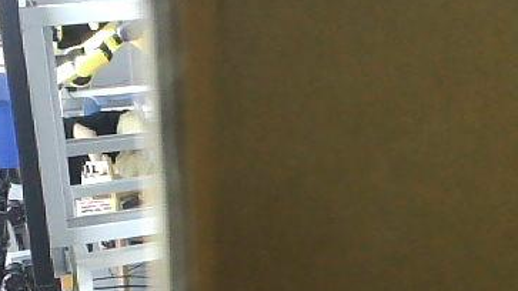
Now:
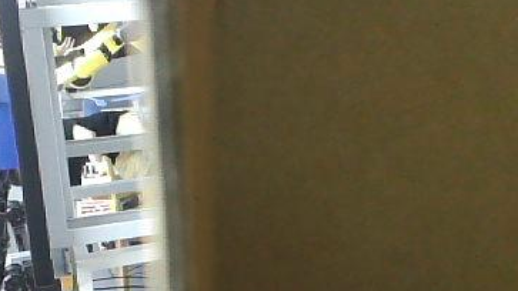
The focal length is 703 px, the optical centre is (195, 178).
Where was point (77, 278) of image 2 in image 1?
[77, 278]
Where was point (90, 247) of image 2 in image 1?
[90, 246]
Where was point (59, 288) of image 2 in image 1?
[59, 288]
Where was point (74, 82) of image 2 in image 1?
[75, 80]
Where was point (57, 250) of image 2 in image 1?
[58, 249]
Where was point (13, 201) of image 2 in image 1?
[13, 200]
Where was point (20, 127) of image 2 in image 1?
[20, 126]
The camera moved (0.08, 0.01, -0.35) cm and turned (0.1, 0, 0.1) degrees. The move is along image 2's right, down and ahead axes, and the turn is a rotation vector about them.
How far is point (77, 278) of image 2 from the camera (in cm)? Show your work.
In image 1: (77, 278)
Lens distortion: small
Without the rotation = (77, 278) rotated by (-0.1, 0, -0.1) degrees = (77, 279)
Shift in y = 279 - 278 = 1 px, too small to triangulate
Depth: about 201.0 cm
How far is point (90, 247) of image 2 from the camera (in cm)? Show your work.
In image 1: (90, 246)
Lens distortion: small
Without the rotation = (90, 246) rotated by (-0.1, 0, -0.1) degrees = (90, 247)
Shift in x = 90 - 90 = 0 px, too small to triangulate
Depth: about 204.5 cm
